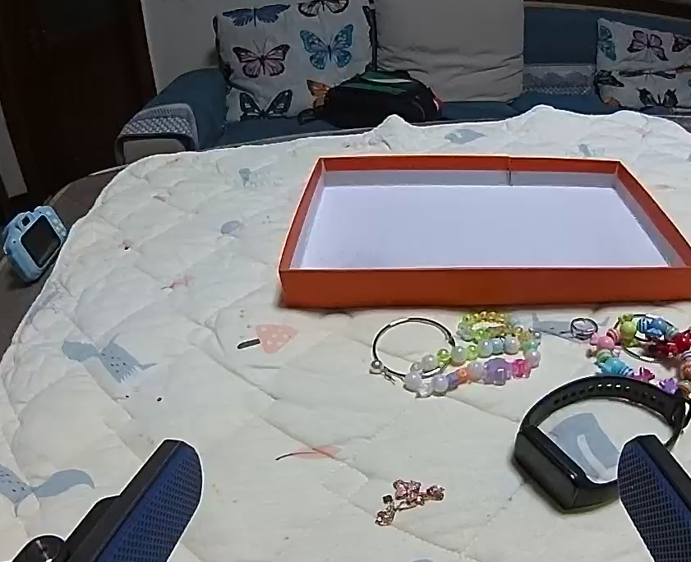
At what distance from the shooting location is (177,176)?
0.573m

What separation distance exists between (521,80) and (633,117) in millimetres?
1422

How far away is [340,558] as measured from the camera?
0.645 feet

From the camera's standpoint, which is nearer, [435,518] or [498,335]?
[435,518]

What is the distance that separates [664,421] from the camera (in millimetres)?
224

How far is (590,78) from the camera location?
193.0 cm

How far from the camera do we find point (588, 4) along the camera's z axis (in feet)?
6.606

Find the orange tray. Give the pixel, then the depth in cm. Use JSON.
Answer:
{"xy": [490, 289], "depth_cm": 31.5}

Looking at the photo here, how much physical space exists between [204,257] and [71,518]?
9.60 inches

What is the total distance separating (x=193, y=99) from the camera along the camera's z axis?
1.555 m

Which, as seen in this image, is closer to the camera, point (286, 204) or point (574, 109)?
point (286, 204)

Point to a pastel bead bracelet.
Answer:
(473,359)

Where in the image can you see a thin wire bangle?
(412, 343)

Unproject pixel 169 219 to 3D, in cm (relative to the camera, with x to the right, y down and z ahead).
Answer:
(-17.7, -6.1, 48.4)

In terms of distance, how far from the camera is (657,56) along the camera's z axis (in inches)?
69.82

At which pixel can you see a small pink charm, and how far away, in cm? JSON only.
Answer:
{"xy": [409, 496], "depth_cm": 21.8}

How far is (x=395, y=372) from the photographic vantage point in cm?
28.3

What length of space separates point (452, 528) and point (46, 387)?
278mm

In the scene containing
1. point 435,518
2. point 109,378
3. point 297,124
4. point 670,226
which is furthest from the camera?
point 297,124

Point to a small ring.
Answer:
(582, 328)

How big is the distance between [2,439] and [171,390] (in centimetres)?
13.1

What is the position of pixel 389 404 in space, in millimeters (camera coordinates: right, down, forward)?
(23, 67, 267)

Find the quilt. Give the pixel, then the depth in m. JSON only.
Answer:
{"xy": [210, 544], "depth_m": 0.207}
